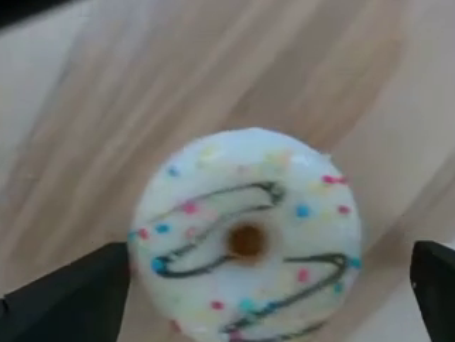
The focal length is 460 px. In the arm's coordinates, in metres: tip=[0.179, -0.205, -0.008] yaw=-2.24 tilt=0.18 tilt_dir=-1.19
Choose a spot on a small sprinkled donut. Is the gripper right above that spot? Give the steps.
Small sprinkled donut: pixel (246, 238)
Spot straight below the gripper: (274, 265)
Error right in the picture: about -0.008 m
Error up in the picture: about 0.010 m
Picture right, in the arm's axes = (cos(yaw), sin(yaw)) = (cos(-2.24), sin(-2.24)) = (-0.620, -0.784)
Picture up, in the arm's axes = (-sin(yaw), cos(yaw)) = (0.784, -0.620)
Move = error right * picture right + error up * picture up = -0.008 * (-0.620, -0.784) + 0.010 * (0.784, -0.620) = (0.013, 0.000) m
New position = tip + move = (0.179, -0.205) + (0.013, 0.000) = (0.192, -0.205) m
Distance to move = sqrt(0.013^2 + 0.000^2) = 0.013 m
Lined up (within 0.02 m)? 0.013 < 0.02, so yes
